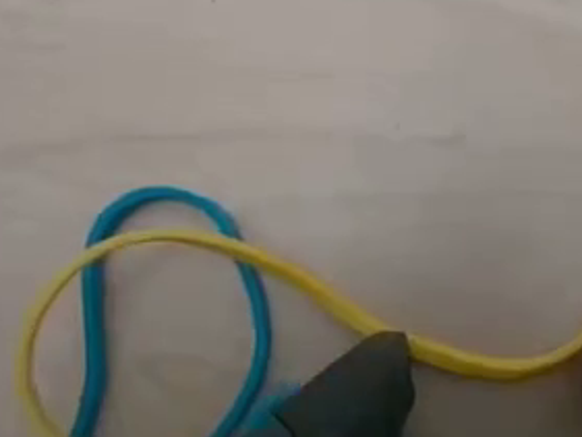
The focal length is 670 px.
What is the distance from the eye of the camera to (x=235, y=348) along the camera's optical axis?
112mm

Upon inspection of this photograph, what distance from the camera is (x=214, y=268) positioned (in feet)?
0.375

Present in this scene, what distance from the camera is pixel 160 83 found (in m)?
0.120

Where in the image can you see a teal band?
(164,206)

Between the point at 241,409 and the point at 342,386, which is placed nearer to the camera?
the point at 342,386

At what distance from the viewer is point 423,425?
0.104 meters

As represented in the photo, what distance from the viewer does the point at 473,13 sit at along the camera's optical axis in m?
0.110

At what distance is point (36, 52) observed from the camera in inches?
4.92

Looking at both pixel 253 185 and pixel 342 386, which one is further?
pixel 253 185

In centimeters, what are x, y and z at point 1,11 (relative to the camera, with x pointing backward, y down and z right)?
(-12.7, -3.5, -4.8)

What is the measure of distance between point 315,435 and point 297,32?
0.071m

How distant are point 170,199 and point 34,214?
2.3cm

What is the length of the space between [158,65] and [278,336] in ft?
0.163

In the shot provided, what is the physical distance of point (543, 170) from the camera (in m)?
0.104

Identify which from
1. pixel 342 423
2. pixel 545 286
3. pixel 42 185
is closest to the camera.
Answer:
pixel 342 423

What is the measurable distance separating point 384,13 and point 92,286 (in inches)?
2.59

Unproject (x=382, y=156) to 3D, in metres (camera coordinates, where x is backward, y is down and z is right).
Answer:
(-0.110, -0.010, 0.015)

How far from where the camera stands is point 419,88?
110mm
